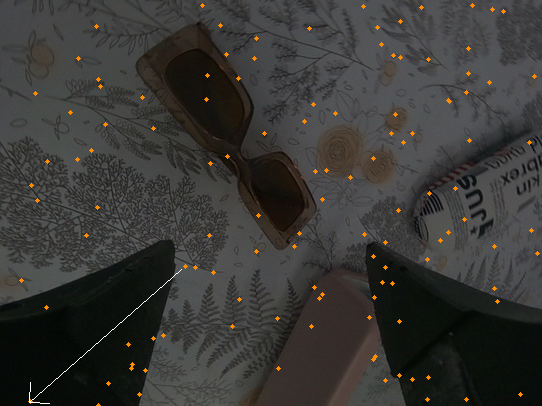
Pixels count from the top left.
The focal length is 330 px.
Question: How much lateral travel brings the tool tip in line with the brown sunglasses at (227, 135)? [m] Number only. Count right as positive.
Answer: -0.024

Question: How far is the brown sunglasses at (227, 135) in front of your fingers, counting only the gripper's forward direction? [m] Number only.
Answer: 0.071

